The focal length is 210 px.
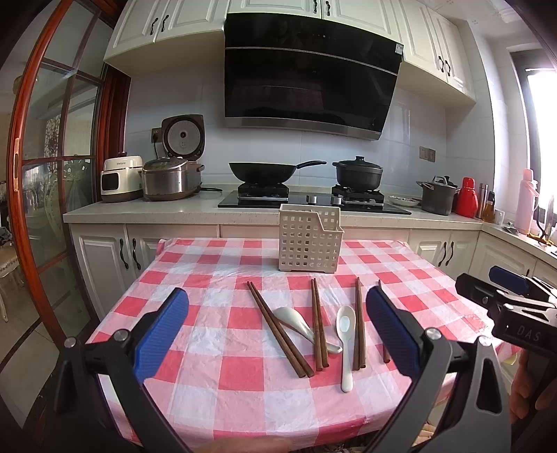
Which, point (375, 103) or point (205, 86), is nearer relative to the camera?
point (375, 103)

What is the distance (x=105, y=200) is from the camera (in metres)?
0.815

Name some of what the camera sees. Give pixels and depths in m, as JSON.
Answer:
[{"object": "white perforated holder", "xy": [307, 240], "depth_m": 0.477}, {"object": "chopsticks", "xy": [280, 329], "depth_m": 0.309}]

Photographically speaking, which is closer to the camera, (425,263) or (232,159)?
(425,263)

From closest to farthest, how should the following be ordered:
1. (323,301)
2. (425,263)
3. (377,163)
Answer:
1. (323,301)
2. (425,263)
3. (377,163)

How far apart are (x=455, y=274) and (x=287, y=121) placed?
126.0cm

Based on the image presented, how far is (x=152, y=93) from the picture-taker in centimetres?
99.8

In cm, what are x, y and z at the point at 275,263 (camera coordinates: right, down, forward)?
(-0.4, 8.8, 54.1)

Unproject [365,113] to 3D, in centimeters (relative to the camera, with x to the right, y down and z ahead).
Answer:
(49.0, -64.3, 100.0)

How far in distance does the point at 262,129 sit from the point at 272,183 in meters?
0.455

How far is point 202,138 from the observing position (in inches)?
40.99

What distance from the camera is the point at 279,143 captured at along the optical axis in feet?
3.854

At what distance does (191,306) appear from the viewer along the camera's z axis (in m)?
0.352

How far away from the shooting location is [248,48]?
2.419 ft

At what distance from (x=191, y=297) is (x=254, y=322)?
0.139m

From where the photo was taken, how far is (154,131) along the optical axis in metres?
1.067

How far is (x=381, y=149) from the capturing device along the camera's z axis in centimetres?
122.8

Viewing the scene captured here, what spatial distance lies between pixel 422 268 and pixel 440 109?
150.8 cm
